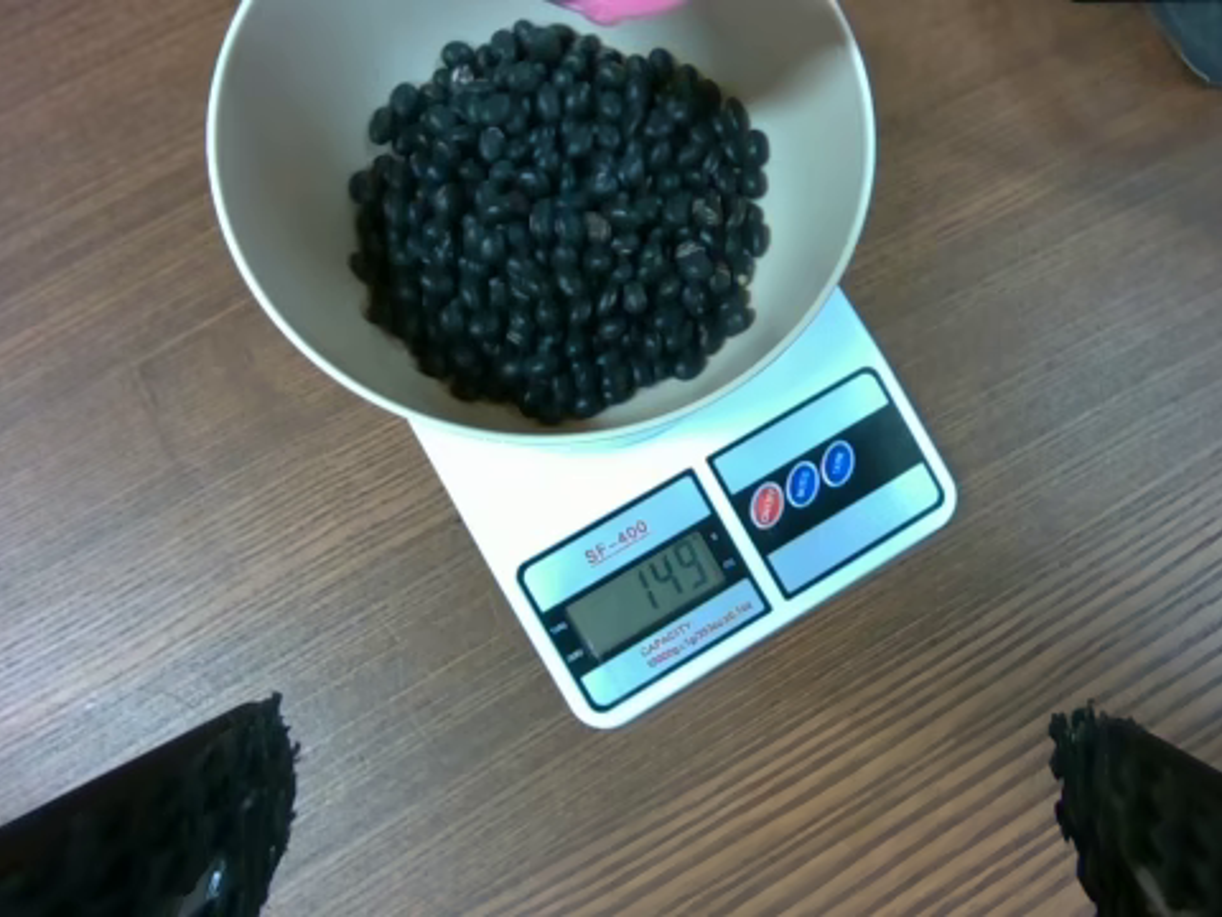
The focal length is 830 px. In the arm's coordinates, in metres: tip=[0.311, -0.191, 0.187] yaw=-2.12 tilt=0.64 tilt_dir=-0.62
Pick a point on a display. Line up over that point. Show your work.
Display: pixel (645, 597)
Where the gripper would land: (661, 663)
Offset right in the image ≈ -0.005 m
Offset up in the image ≈ 0.022 m
Image right, in the arm's axes = (cos(yaw), sin(yaw)) = (cos(-2.12), sin(-2.12)) = (-0.522, -0.853)
Image up, in the arm's axes = (-sin(yaw), cos(yaw)) = (0.853, -0.522)
Move = offset right × image right + offset up × image up = -0.005 × (-0.522, -0.853) + 0.022 × (0.853, -0.522) = (0.021, -0.007) m
Goal = tip + move = (0.311, -0.191) + (0.021, -0.007) = (0.332, -0.198) m
Length of the move = √(0.021² + (-0.007)²) = 0.022 m
Lined up before moving (within 0.02 m)? 0.022 ≥ 0.02, so no
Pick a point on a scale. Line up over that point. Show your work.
Scale: pixel (701, 531)
Where the gripper would land: (661, 663)
Offset right in the image ≈ 0.013 m
Offset up in the image ≈ 0.044 m
Image right, in the arm's axes = (cos(yaw), sin(yaw)) = (cos(-2.12), sin(-2.12)) = (-0.522, -0.853)
Image up, in the arm's axes = (-sin(yaw), cos(yaw)) = (0.853, -0.522)
Move = offset right × image right + offset up × image up = 0.013 × (-0.522, -0.853) + 0.044 × (0.853, -0.522) = (0.031, -0.034) m
Goal = tip + move = (0.311, -0.191) + (0.031, -0.034) = (0.342, -0.225) m
Length of the move = √(0.031² + (-0.034)²) = 0.046 m
Lined up before moving (within 0.02 m)? 0.046 ≥ 0.02, so no
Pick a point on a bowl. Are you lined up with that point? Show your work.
Bowl: pixel (316, 59)
Where the gripper would land: (661, 663)
Offset right in the image ≈ -0.101 m
Offset up in the image ≈ 0.169 m
Image right, in the arm's axes = (cos(yaw), sin(yaw)) = (cos(-2.12), sin(-2.12)) = (-0.522, -0.853)
Image up, in the arm's axes = (-sin(yaw), cos(yaw)) = (0.853, -0.522)
Move = offset right × image right + offset up × image up = -0.101 × (-0.522, -0.853) + 0.169 × (0.853, -0.522) = (0.197, -0.002) m
Goal = tip + move = (0.311, -0.191) + (0.197, -0.002) = (0.508, -0.193) m
Length of the move = √(0.197² + (-0.002)²) = 0.197 m
Lined up (within 0.02 m)? 0.197 ≥ 0.02, so no
